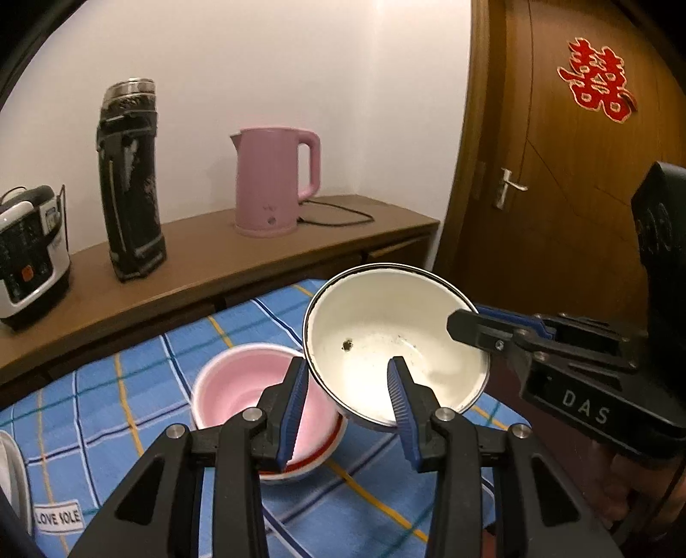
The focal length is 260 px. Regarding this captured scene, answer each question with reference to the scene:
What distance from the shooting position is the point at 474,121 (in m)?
0.59

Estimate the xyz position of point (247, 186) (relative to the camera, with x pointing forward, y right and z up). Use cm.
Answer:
(48.5, -20.2, 22.4)

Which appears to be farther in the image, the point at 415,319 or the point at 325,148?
the point at 325,148

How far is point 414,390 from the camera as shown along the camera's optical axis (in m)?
0.10

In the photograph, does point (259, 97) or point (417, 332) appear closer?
point (417, 332)

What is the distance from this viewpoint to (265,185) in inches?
19.13

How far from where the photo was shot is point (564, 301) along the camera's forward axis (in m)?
0.71

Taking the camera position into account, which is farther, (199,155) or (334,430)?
(199,155)

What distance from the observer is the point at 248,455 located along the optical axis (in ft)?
0.20

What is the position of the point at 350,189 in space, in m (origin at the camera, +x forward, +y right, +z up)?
(1.038, 0.023, 0.441)

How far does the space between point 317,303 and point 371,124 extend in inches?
39.15

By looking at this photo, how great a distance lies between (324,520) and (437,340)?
17.5cm

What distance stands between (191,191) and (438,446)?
2.588 ft

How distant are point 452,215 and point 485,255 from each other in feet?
0.86

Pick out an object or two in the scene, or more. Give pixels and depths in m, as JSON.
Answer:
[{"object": "blue plaid cloth", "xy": [150, 365], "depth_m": 0.262}, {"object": "pink bowl", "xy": [240, 386], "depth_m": 0.231}]

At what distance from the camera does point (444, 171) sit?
744 millimetres

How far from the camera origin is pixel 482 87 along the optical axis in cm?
52.3

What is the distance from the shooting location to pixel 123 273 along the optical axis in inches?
12.76
